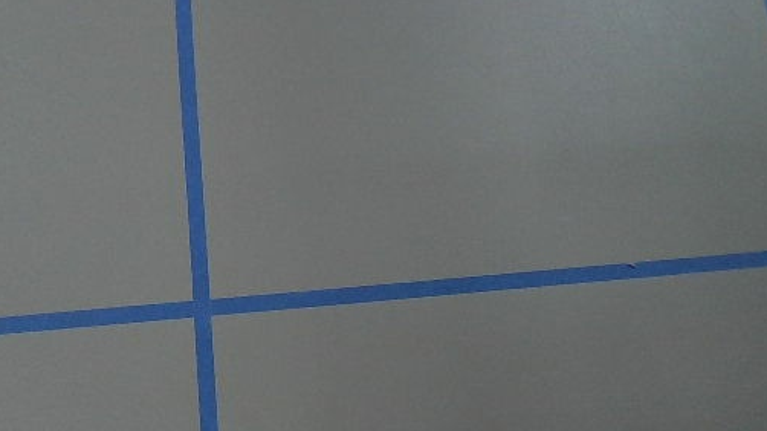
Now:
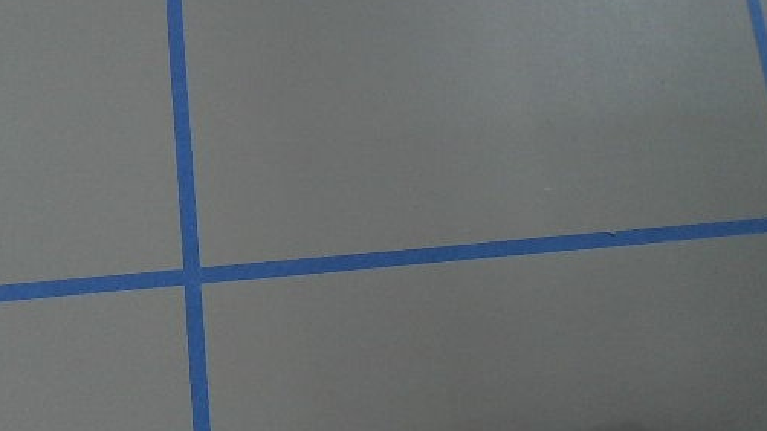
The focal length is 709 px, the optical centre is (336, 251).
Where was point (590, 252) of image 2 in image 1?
[609, 285]
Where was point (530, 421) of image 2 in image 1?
out of view
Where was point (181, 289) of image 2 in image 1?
[190, 322]
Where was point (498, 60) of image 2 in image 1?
[516, 85]
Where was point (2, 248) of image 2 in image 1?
[7, 278]
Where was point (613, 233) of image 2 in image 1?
[632, 264]
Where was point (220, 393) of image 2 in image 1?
[231, 429]
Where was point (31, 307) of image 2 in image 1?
[37, 340]
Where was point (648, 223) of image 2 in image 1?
[668, 255]
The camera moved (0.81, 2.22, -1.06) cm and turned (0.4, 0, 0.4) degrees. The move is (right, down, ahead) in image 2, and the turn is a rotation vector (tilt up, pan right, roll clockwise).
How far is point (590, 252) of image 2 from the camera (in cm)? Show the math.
Same point in image 1: (609, 285)
Lens distortion: small
With the camera's turn undone = (609, 285) rotated by (-0.4, 0, -0.4) degrees = (609, 288)
Parallax in y = 288 - 252 = 36 px
Pixels from centre = 288 - 251 = 37 px
Depth = (focal length * move down - pixels from centre * move ahead) / parallax = (709 * 2.22 - 37 * (-1.06)) / 36 = (1573.98 - (-39.22)) / 36 = 1613.2 / 36 = 44.8 cm
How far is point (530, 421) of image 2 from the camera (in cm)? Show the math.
Same point in image 1: out of view, so can't triangulate
Estimated depth ≈ 43.2 cm
